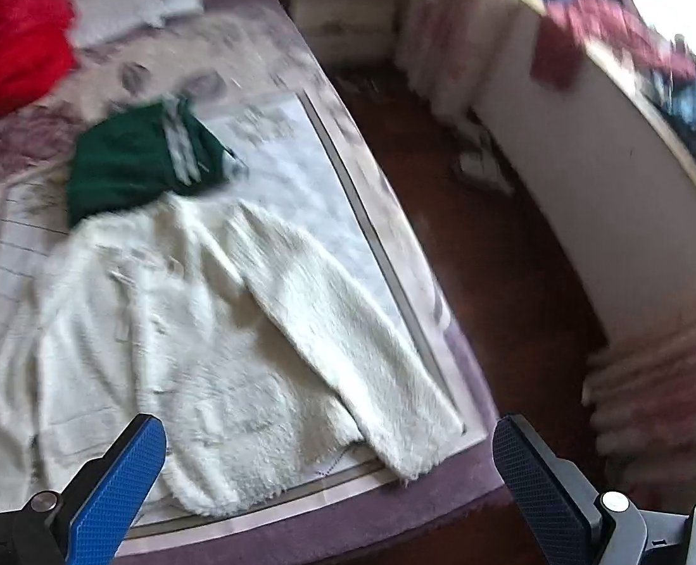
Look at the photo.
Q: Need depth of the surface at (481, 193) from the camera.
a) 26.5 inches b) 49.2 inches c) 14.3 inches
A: b
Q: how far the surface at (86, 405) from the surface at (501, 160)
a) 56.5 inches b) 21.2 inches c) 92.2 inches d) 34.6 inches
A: a
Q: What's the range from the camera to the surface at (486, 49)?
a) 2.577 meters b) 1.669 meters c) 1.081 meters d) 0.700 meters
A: c
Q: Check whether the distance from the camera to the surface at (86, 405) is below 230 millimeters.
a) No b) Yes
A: a
